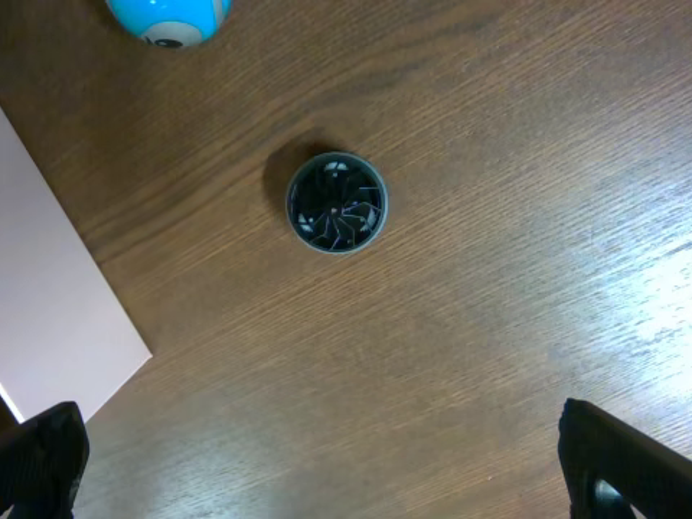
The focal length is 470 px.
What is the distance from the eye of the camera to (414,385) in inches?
11.41

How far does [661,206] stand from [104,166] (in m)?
0.305

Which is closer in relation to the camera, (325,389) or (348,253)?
(348,253)

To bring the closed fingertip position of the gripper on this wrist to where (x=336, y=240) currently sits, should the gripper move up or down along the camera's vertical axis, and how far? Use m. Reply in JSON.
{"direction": "up", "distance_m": 0.045}

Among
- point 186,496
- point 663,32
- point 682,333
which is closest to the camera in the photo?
point 663,32

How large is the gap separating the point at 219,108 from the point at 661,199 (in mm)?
236

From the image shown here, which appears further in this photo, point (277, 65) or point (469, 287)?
point (469, 287)

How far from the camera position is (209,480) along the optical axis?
0.321 meters

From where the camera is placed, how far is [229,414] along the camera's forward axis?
305 millimetres

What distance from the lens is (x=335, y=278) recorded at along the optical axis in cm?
27.4

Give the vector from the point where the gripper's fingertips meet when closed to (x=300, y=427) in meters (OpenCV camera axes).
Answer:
(-0.022, 0.075, 0.209)

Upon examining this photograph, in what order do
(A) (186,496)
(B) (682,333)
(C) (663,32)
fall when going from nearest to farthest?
1. (C) (663,32)
2. (B) (682,333)
3. (A) (186,496)

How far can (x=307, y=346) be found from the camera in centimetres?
28.7

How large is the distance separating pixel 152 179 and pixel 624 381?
29.7cm

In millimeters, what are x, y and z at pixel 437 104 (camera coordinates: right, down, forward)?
(47, -80, 244)

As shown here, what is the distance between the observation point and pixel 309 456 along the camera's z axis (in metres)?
0.309

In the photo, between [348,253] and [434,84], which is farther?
[348,253]

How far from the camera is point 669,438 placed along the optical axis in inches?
11.34

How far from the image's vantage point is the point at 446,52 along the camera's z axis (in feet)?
0.779

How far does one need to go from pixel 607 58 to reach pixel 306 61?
0.483 ft

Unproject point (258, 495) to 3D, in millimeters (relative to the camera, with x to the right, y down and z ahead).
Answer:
(-61, 164, 322)

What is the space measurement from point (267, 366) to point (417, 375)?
0.305ft

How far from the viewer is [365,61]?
24.1cm

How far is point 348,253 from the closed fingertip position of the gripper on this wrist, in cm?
18.0

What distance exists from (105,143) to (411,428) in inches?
9.97

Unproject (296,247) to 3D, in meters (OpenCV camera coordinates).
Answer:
(-0.029, -0.007, 0.270)

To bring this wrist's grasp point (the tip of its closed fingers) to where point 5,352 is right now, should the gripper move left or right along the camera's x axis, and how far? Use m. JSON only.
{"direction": "left", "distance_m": 0.146}
